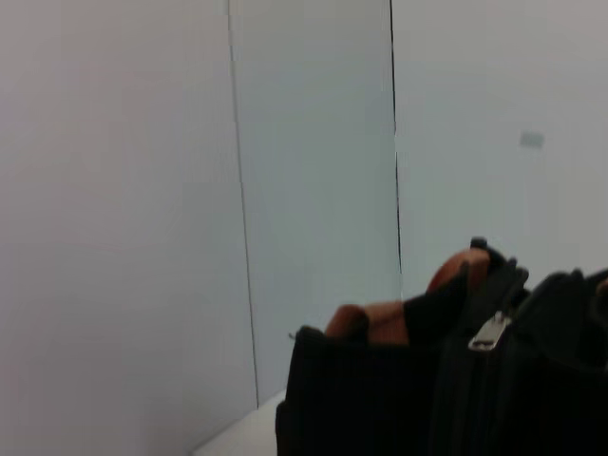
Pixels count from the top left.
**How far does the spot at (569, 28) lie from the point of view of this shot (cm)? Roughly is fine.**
roughly 80 cm

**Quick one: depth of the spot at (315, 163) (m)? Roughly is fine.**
roughly 0.72 m

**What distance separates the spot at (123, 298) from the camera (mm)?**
roughly 458 mm

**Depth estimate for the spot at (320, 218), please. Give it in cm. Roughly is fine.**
roughly 73 cm

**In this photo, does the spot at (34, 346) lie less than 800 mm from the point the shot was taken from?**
yes

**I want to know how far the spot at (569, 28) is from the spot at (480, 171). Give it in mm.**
roughly 226 mm

